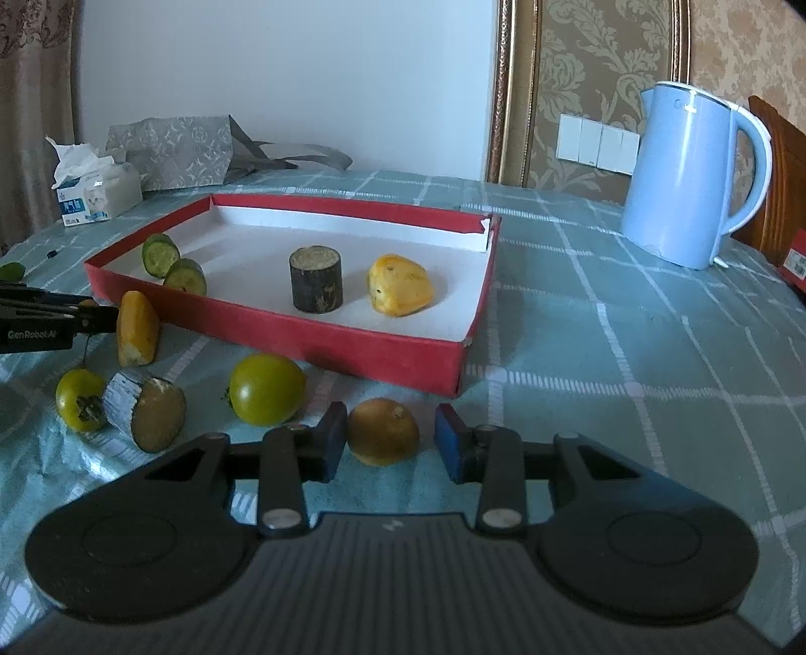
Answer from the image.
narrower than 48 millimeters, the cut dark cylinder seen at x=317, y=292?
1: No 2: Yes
2
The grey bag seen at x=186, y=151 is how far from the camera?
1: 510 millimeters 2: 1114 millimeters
1
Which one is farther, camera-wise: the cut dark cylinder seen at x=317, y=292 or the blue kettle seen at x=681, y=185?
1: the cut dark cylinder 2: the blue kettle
2
